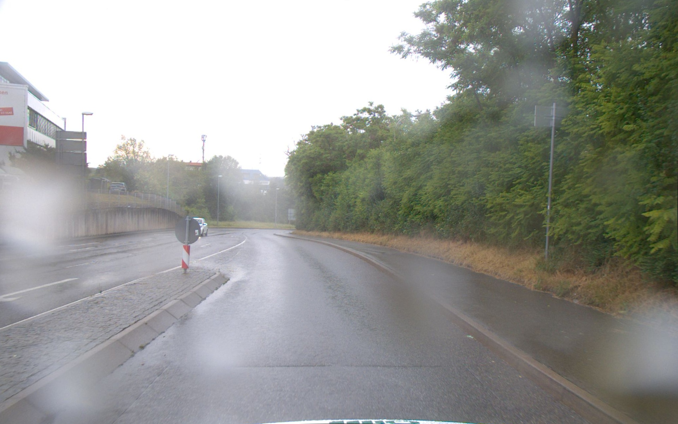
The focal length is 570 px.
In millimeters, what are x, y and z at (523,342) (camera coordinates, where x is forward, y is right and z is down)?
(6384, 2002, 1428)

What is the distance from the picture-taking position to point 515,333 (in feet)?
22.4

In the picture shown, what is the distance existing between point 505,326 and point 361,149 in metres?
44.0

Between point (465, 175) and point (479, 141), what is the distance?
1.91 meters

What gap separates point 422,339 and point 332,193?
147 feet

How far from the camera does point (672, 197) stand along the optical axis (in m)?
7.59

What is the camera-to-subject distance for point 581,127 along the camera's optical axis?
35.5 ft

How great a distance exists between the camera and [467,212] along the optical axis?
1892cm

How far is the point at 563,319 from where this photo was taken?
7.78 meters

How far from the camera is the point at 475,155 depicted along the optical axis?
1772cm

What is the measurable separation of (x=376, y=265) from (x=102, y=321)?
1099cm

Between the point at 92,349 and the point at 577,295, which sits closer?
the point at 92,349

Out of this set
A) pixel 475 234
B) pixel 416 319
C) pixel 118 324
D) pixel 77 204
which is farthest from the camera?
pixel 77 204

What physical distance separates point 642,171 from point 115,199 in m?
41.8

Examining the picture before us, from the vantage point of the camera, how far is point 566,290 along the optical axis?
1025 cm

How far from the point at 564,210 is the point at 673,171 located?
2.82 metres

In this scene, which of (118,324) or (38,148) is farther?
(38,148)

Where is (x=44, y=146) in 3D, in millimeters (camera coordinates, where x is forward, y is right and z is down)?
(55772, -29355, -5795)

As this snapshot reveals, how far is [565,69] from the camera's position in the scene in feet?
44.0

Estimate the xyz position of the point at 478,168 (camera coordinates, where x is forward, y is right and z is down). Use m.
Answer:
(18.51, 4.36, -1.25)

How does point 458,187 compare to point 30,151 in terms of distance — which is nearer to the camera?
point 458,187

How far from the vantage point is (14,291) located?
1146 centimetres

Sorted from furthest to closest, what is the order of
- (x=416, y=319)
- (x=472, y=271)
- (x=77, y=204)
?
(x=77, y=204) > (x=472, y=271) > (x=416, y=319)
